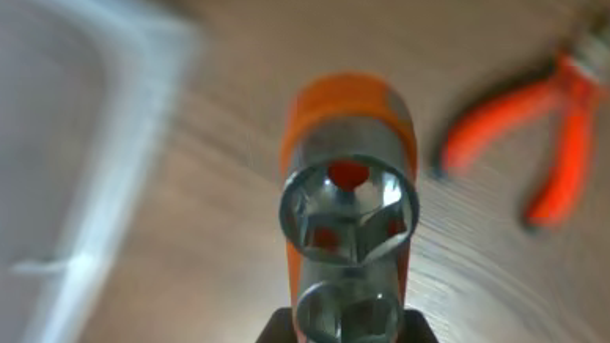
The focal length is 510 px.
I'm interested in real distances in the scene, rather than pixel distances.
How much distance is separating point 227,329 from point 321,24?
17.0cm

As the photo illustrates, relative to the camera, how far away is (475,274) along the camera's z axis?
0.269 metres

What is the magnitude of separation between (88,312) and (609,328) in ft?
0.941

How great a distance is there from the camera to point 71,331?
29.0 cm

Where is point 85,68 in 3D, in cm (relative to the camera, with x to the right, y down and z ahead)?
(-10.0, -4.8, 23.9)

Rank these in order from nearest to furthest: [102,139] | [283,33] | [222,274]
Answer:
[283,33] < [102,139] < [222,274]

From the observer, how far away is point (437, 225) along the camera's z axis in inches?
10.23

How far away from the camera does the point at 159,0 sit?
0.747 ft

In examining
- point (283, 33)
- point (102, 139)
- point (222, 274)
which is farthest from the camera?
point (222, 274)

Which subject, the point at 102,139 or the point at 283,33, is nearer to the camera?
the point at 283,33

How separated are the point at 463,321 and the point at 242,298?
0.397 ft

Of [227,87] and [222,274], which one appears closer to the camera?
[227,87]

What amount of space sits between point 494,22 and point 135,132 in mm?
176

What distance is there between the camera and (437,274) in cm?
27.0

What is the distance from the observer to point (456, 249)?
0.264 m

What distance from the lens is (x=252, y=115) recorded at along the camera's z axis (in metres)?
0.244

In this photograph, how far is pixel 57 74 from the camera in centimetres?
24.1

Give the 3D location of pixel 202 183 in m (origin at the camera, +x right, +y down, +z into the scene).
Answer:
(-0.050, 0.006, 0.257)

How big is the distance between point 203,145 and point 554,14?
175 mm

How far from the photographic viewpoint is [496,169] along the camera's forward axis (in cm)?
24.8

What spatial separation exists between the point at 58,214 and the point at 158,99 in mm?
80

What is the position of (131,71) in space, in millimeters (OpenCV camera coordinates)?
(-79, -46, 239)

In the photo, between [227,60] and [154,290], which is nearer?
[227,60]
